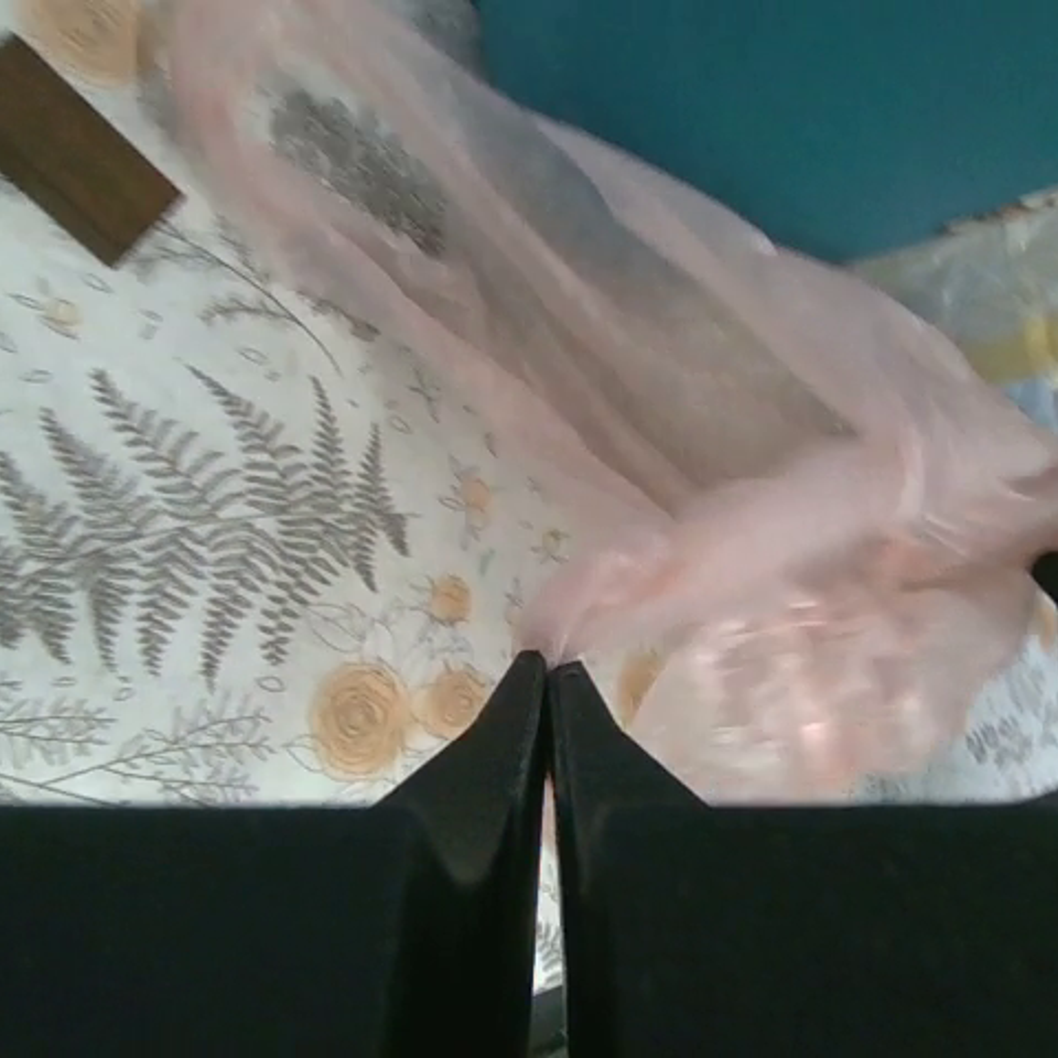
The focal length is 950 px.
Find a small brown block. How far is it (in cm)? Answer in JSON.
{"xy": [12, 109], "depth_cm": 25.9}
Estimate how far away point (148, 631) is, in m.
0.28
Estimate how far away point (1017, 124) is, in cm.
27.4
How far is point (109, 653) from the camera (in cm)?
27.5
